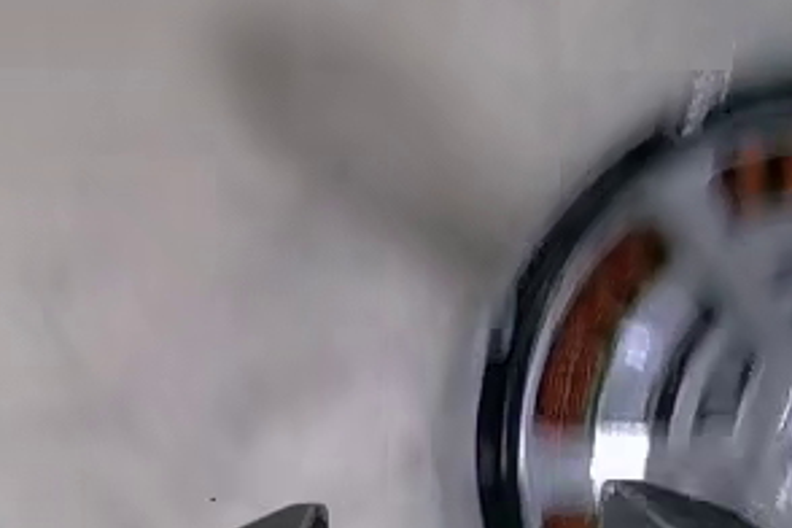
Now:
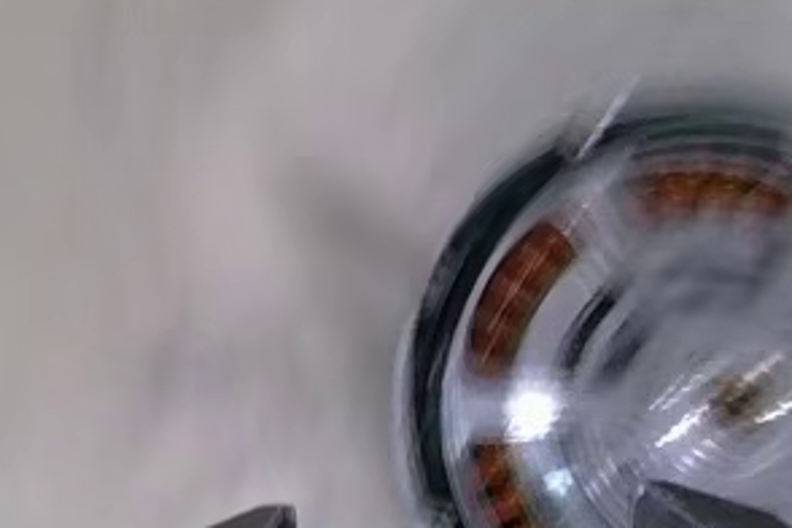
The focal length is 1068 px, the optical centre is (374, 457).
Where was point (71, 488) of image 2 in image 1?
[200, 281]
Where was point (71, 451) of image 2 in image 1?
[212, 239]
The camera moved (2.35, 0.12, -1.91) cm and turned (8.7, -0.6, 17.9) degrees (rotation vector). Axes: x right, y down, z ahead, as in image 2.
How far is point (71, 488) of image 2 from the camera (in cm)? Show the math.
Match in image 1: (200, 281)
Lens distortion: small
Without the rotation = (200, 281) rotated by (-8.7, 0.6, -17.9) degrees = (193, 502)
Shift in x = 193 - 71 = 122 px
Pixels from centre = 193 - 374 = -181 px
Depth = (focal length * move right - pixels from centre * move ahead) / shift = (1068 * 2.35 - (-181) * (-1.91)) / 122 = (2509.8 - 345.71) / 122 = 2164.09 / 122 = 17.7 cm
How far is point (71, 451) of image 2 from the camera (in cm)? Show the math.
Match in image 1: (212, 239)
Lens distortion: small
Without the rotation = (212, 239) rotated by (-8.7, 0.6, -17.9) degrees = (192, 459)
Shift in x = 192 - 71 = 121 px
Pixels from centre = 192 - 374 = -182 px
Depth = (focal length * move right - pixels from centre * move ahead) / shift = (1068 * 2.35 - (-182) * (-1.91)) / 121 = (2509.8 - 347.62) / 121 = 2162.18 / 121 = 17.9 cm
